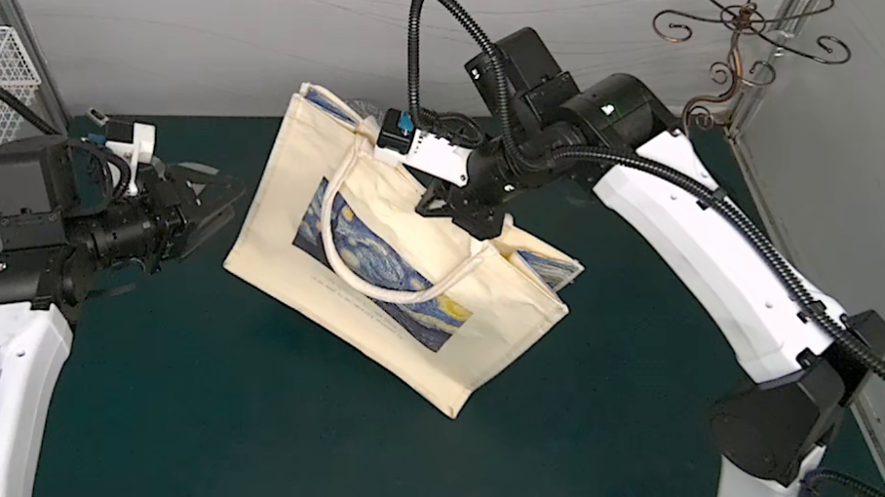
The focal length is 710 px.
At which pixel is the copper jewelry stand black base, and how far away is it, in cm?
(749, 17), 91.0 cm
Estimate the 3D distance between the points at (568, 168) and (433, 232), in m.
0.251
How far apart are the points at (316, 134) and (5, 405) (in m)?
0.414
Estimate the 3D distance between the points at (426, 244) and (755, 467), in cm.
36.0
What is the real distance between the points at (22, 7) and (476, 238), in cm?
82.4
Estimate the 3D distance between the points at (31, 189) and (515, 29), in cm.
41.4
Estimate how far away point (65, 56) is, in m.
1.167
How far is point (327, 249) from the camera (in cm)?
81.2
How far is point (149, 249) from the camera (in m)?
0.660
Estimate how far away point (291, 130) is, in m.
0.787
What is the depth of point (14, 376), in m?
0.477
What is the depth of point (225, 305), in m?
0.940
